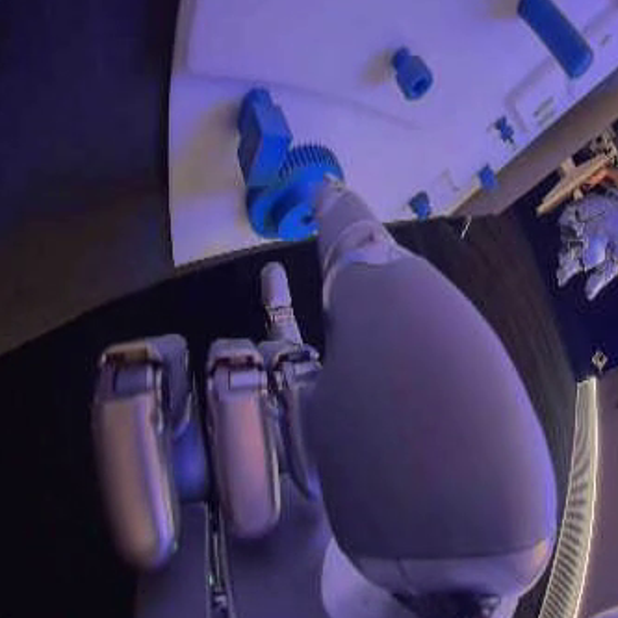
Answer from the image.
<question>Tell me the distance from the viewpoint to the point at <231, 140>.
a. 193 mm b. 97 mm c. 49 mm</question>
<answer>b</answer>
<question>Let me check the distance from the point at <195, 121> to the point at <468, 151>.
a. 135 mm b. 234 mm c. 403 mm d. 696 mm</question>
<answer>b</answer>
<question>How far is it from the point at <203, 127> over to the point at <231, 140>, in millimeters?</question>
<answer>14 mm</answer>
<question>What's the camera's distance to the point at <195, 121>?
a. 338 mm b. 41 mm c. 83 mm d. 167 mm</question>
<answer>c</answer>
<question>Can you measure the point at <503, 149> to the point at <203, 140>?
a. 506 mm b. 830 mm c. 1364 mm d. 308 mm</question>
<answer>d</answer>
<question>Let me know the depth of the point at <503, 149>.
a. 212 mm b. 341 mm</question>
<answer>a</answer>
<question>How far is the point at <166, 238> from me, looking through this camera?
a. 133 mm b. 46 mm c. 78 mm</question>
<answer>a</answer>
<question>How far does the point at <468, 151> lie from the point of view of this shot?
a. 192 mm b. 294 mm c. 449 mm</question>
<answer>a</answer>
